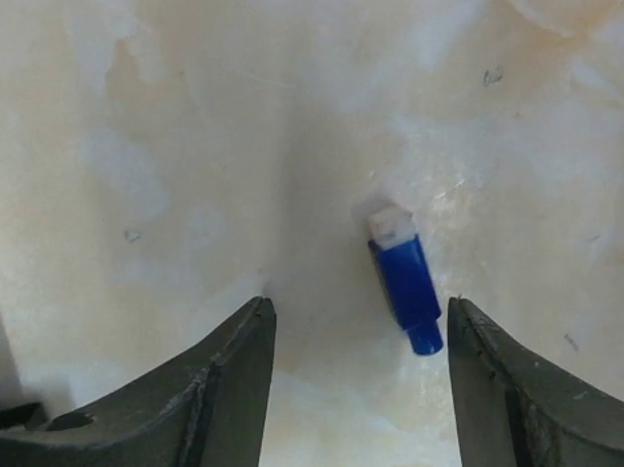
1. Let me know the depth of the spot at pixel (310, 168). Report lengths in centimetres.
14.9cm, roughly.
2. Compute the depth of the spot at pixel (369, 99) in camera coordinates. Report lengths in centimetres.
Looks like 14.7cm.
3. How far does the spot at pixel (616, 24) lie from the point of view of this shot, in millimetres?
I'd say 149mm.
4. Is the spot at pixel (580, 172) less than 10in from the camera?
Yes
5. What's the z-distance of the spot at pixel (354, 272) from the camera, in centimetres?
Maybe 15.6cm.
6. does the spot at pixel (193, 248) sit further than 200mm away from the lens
No
